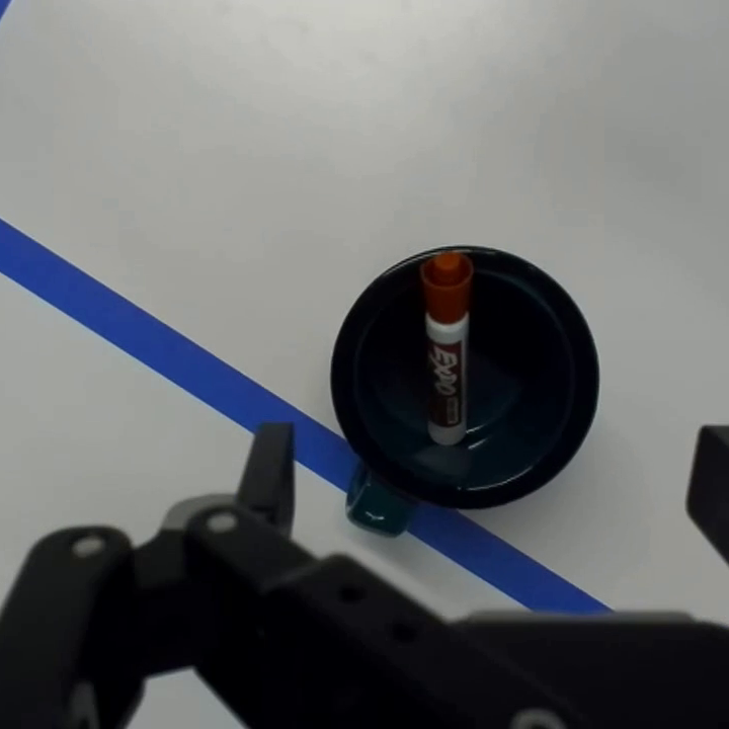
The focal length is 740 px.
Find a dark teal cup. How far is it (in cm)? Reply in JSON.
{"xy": [532, 350], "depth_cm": 32.7}
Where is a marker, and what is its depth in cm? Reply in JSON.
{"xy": [447, 269], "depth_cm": 26.3}
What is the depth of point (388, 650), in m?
0.082
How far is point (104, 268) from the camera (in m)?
0.377
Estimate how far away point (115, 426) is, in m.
0.388
